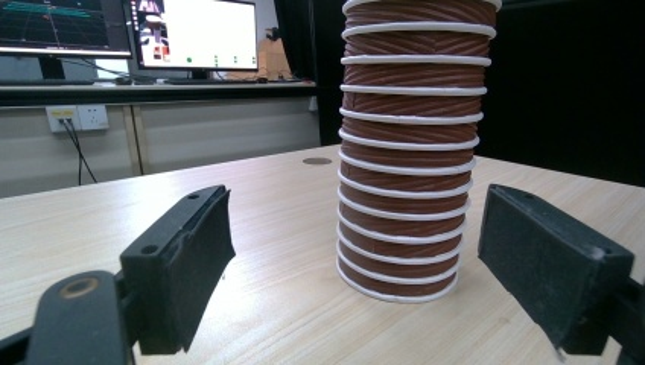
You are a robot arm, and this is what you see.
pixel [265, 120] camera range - 1.590m.
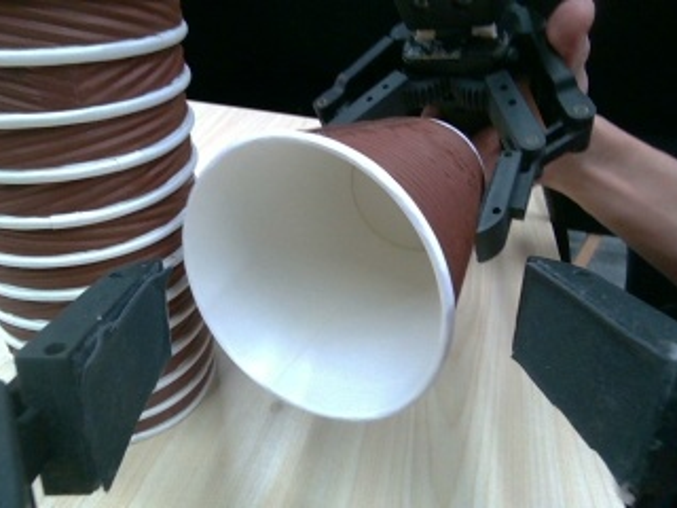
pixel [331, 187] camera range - 0.177m.
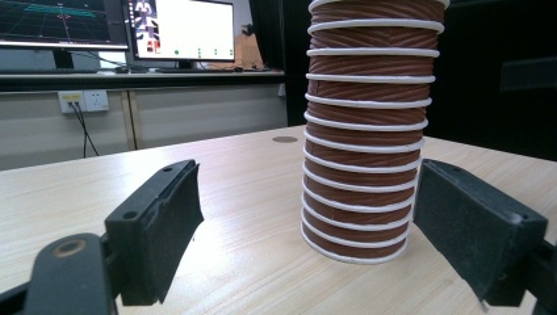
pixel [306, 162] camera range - 0.221m.
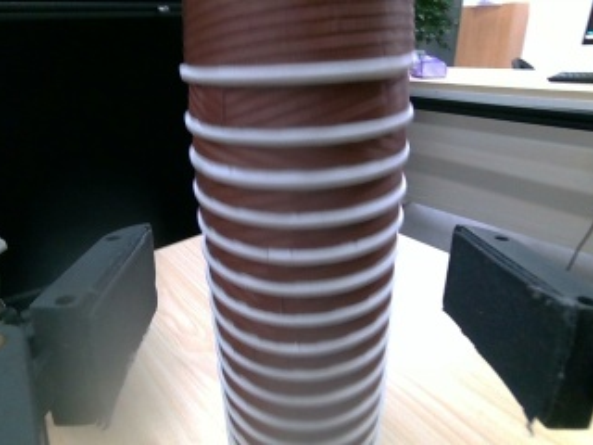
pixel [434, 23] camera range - 3.992m.
